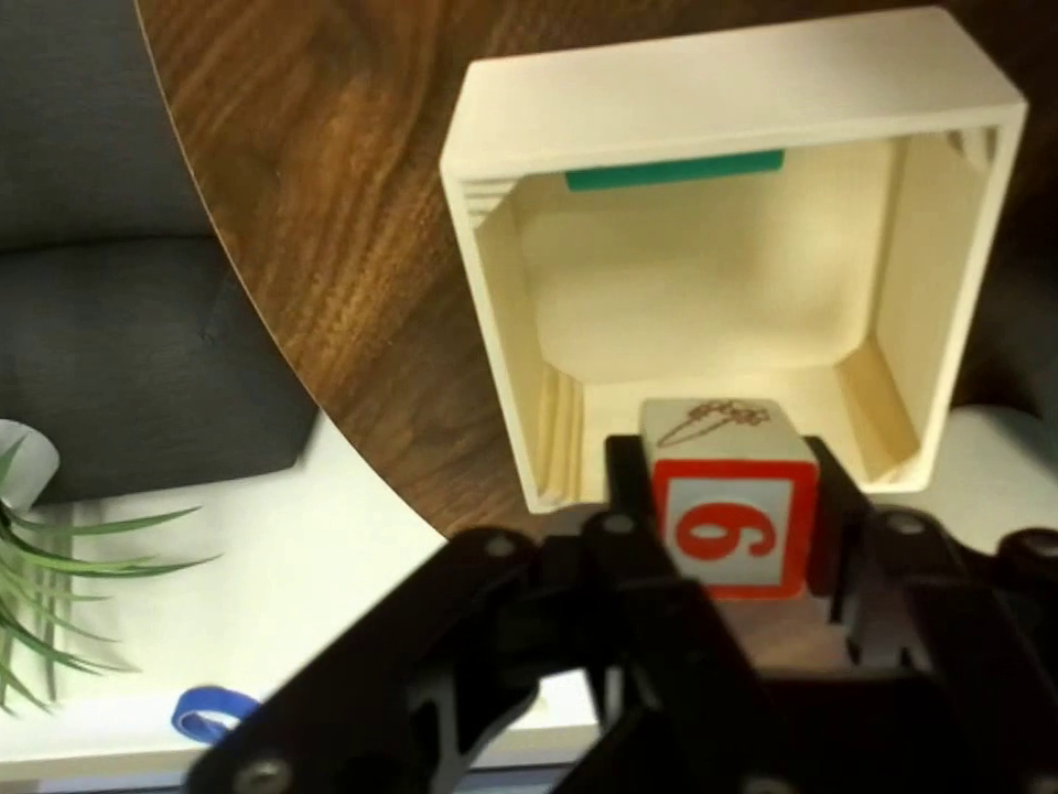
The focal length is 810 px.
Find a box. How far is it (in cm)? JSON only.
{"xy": [702, 276], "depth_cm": 28.7}
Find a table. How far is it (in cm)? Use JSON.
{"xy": [348, 242], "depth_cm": 28.1}
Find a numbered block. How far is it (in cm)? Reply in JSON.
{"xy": [731, 525], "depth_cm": 14.8}
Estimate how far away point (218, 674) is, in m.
1.018
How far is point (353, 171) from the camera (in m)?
0.262
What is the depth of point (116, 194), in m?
1.018
